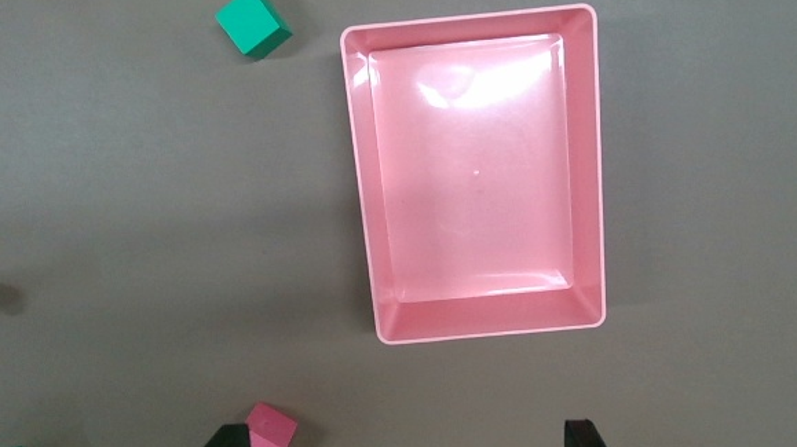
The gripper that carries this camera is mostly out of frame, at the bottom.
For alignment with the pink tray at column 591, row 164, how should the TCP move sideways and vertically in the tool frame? To line the gripper up with the pink tray at column 591, row 164, it should move 164 millimetres right and 87 millimetres up.
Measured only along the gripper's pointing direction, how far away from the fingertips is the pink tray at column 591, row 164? The gripper's remaining advance to be level with the pink tray at column 591, row 164 is 386 millimetres.
